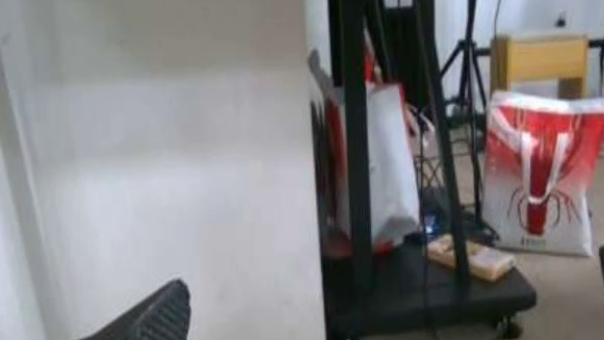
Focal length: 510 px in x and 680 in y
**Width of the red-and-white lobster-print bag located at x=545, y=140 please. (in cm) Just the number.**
26.5

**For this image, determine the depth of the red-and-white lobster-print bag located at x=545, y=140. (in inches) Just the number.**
51.3

